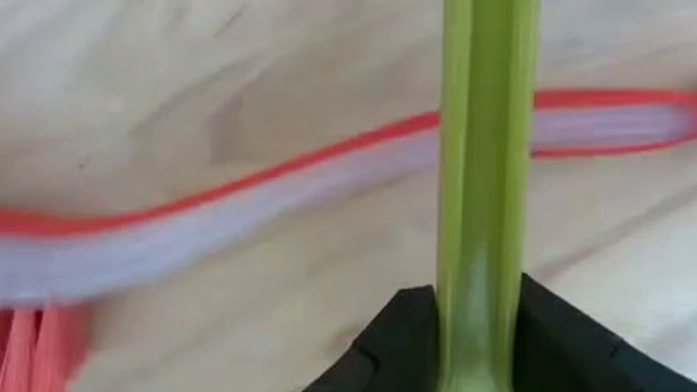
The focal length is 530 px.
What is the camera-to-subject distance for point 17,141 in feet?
0.475

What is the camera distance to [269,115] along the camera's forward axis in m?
0.149

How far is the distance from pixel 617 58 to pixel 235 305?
138mm

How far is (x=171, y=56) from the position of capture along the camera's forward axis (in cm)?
14.3

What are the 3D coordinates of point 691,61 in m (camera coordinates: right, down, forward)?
(0.109, -0.043, 0.157)

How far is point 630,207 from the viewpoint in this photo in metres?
0.168

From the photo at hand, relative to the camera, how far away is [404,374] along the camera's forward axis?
0.215ft

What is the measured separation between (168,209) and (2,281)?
0.039 m

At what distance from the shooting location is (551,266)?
17.0 centimetres

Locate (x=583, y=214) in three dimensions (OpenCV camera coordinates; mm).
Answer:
(77, 6, 167)

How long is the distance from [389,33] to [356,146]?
0.034 m

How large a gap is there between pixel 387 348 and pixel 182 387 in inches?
4.49

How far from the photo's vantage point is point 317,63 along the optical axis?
0.147 metres

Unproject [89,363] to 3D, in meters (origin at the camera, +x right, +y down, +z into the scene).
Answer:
(-0.074, 0.048, 0.161)

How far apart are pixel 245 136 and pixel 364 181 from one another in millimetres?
35

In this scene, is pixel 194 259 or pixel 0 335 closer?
pixel 0 335

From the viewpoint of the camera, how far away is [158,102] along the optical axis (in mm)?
146

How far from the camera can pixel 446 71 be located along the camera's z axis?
0.080 metres
